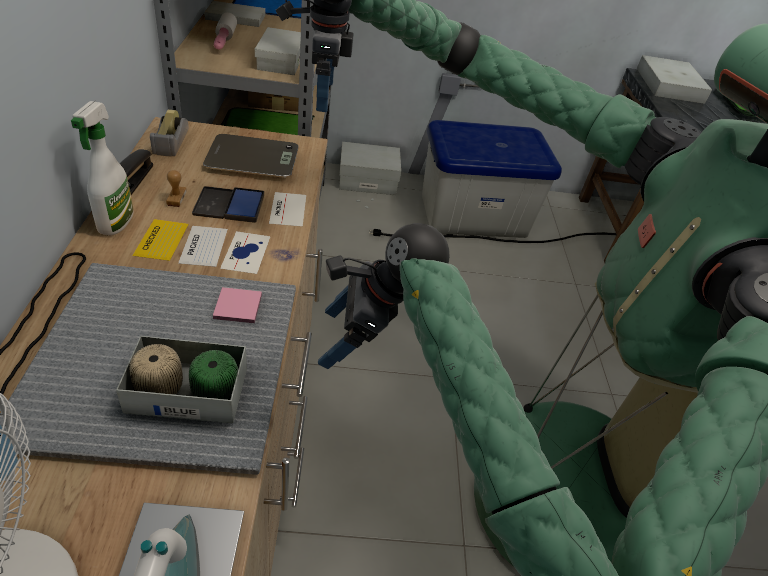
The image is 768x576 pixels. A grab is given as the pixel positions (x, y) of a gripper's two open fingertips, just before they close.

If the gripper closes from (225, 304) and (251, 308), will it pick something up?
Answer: No

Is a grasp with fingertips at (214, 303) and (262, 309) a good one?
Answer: Yes

